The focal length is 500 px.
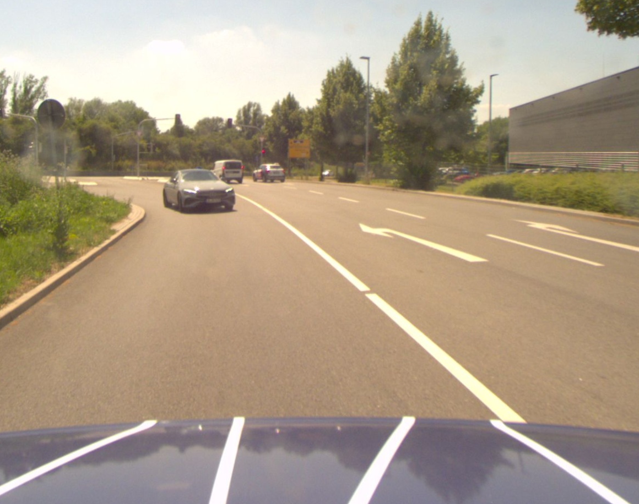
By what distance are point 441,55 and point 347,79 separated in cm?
1572

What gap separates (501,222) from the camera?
1340 cm

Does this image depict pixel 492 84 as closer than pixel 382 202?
No

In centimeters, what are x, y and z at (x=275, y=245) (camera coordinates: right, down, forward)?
(-97, -16, 1024)

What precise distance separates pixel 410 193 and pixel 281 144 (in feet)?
140

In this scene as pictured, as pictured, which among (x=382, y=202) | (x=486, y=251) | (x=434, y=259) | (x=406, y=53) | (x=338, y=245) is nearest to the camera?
(x=434, y=259)

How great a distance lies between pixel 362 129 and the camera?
37.9 m

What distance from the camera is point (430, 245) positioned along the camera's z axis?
10038mm

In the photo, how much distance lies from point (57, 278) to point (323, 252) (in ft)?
14.8

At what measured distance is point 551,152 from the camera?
7905cm

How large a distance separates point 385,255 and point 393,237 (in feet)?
6.26

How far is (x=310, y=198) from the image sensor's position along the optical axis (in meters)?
22.6

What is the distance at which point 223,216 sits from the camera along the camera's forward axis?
1530cm

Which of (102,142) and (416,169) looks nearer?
(416,169)

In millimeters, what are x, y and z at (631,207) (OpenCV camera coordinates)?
(9674, -1604, 17798)

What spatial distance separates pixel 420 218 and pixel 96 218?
8.90 metres

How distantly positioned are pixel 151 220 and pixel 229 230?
3969 mm

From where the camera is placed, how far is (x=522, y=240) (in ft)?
35.2

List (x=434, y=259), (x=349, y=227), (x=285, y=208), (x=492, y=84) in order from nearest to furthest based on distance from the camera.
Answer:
(x=434, y=259) → (x=349, y=227) → (x=285, y=208) → (x=492, y=84)

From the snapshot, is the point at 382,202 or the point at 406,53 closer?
the point at 382,202

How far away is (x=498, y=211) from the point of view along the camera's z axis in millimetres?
16160

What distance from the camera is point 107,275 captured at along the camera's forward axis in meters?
7.66

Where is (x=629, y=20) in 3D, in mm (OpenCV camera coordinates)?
(6524, -5030, 11292)
